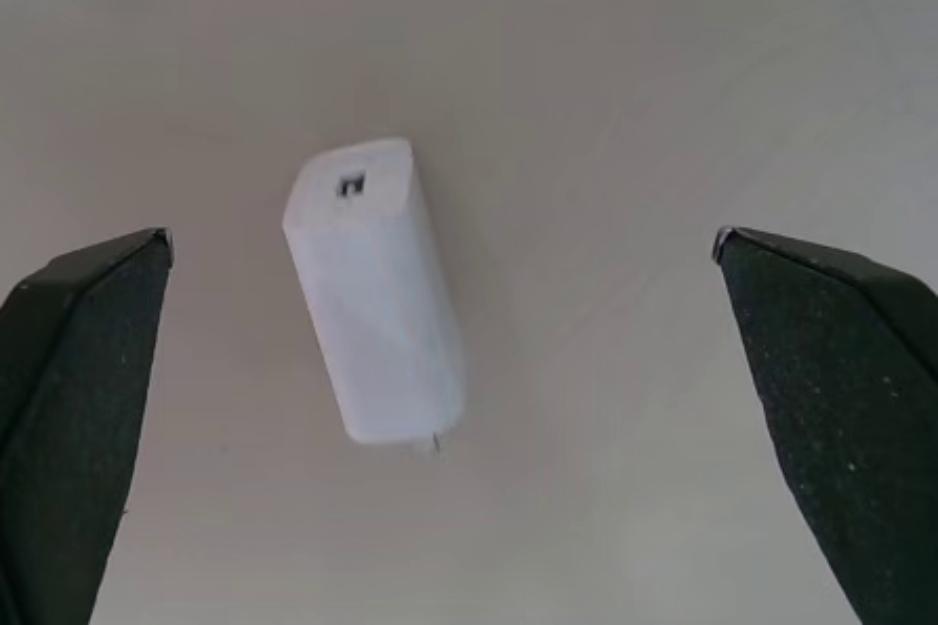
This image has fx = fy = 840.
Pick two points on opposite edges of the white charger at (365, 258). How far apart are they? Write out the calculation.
Physical size ≈ 5.9 cm
Endpoints: (337, 150), (414, 446)
Size in the image = √((414 − 337)² + (446 − 150)²) = 306 px
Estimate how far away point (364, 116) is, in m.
0.16
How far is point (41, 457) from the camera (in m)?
0.07
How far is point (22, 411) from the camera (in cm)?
6.4
